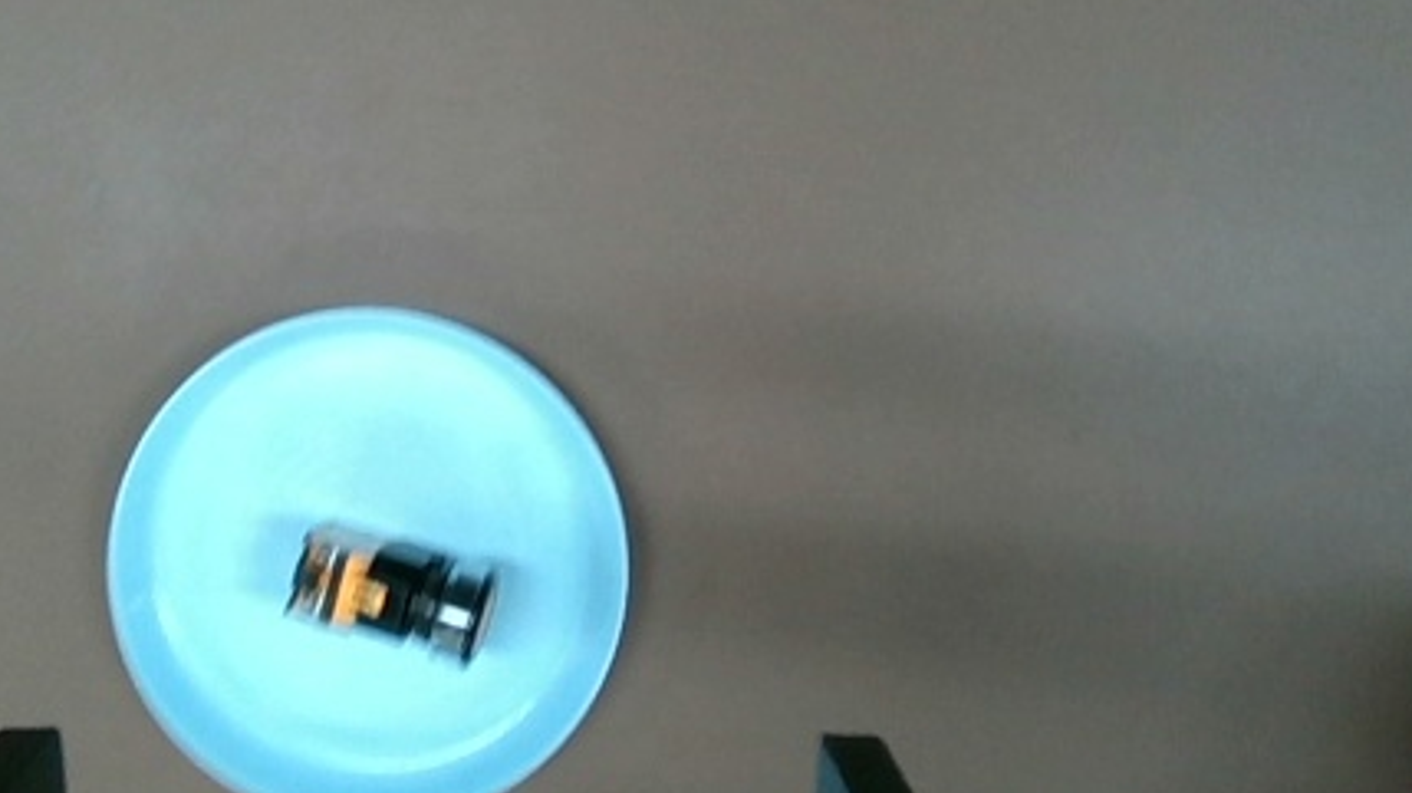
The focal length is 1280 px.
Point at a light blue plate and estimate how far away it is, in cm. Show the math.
Position in the image: (383, 422)
Edge pixels: (110, 569), (627, 569)
Span in the image = 627 - 110 = 517 px
True span ≈ 18.8 cm
Distance = focal length * true span / span in the image = 1280 * 18.8 / 517 = 46.5 cm
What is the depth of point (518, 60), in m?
0.464
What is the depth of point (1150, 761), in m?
0.465
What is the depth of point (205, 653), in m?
0.474
